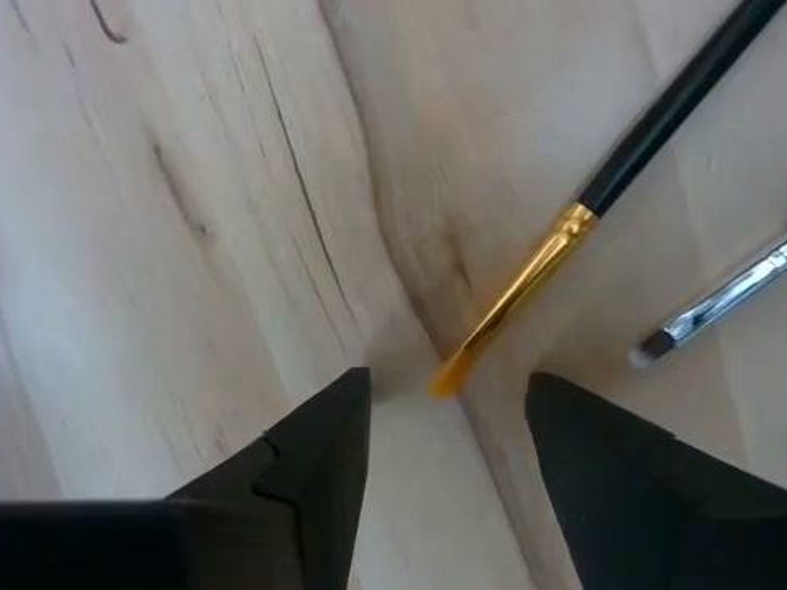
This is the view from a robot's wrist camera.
To line the gripper up with the gold-ferruled brush at 581,215, it should move 2.2 centimetres to the right and 3.7 centimetres up.
In my own camera frame, to point at the silver-ferruled brush at 745,284 I have to go up.
I need to move sideways to line up with the silver-ferruled brush at 745,284, and the move is 5.3 centimetres to the right.
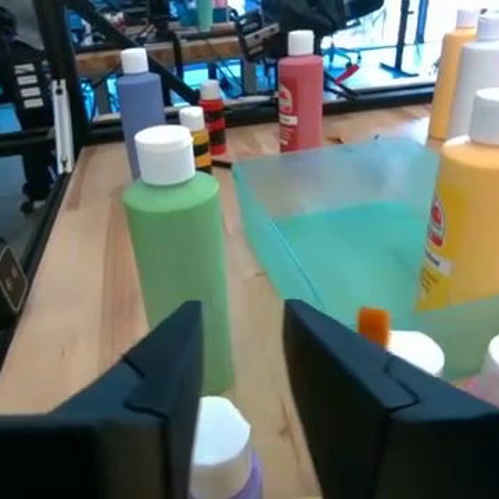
To line the gripper up with the small white-capped purple bottle at 215,444, it should move 0.9 centimetres to the left and 5.4 centimetres down.
I need to move sideways to line up with the green bottle at 173,257, and the move is 2.9 centimetres to the left.
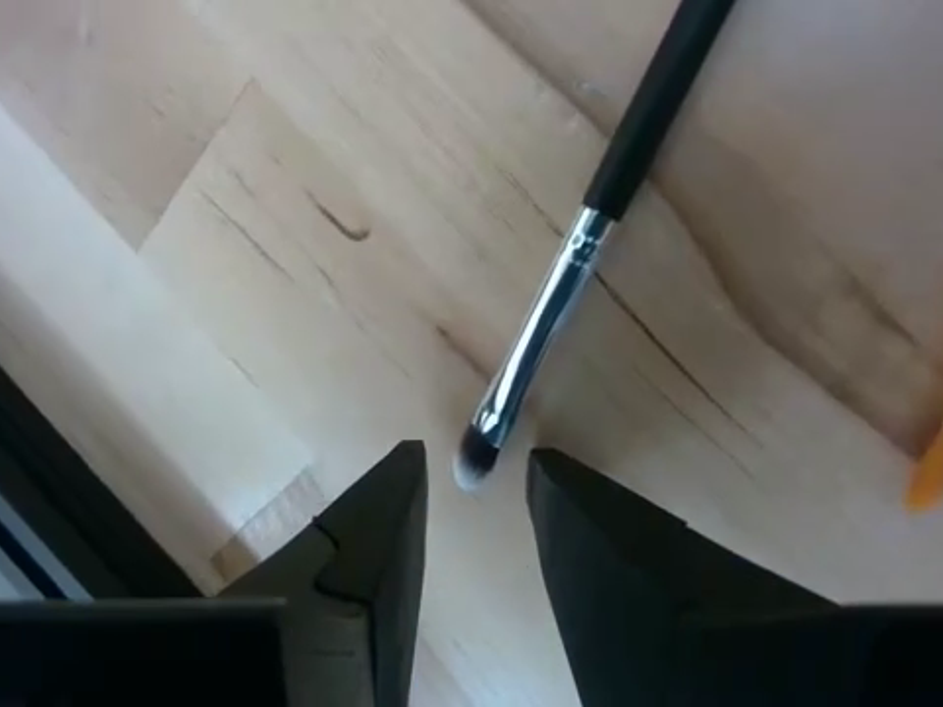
To line the gripper up with the dark-handled brush at 576,266, it should move 1.3 centimetres to the right and 3.6 centimetres up.
